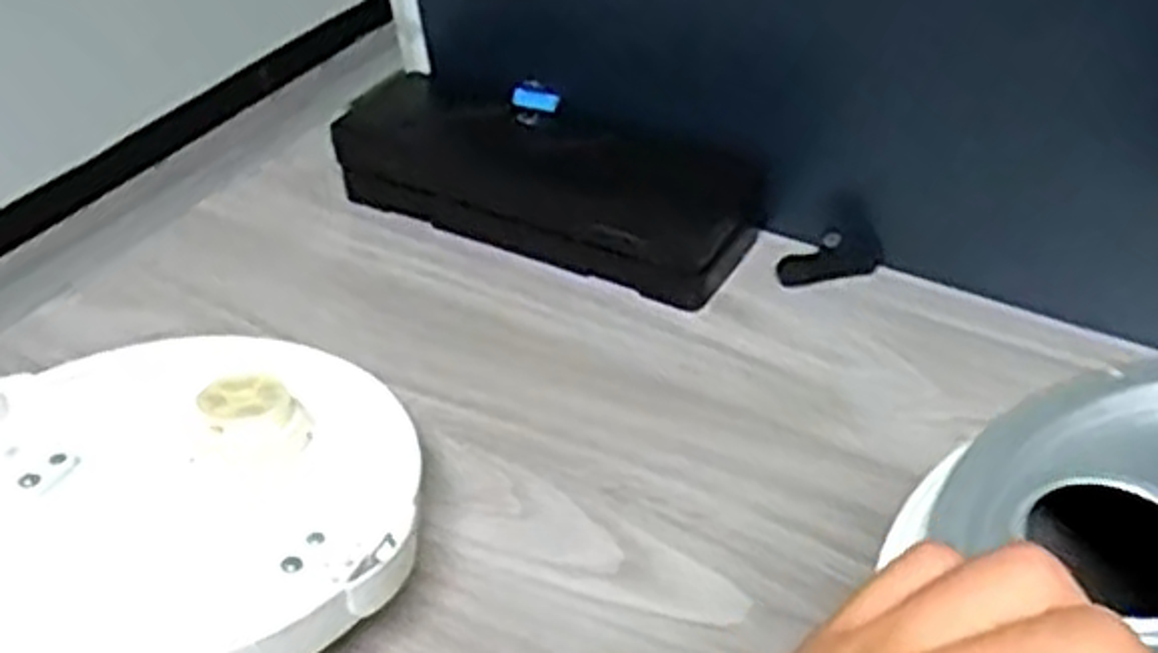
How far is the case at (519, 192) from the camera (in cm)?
73.2
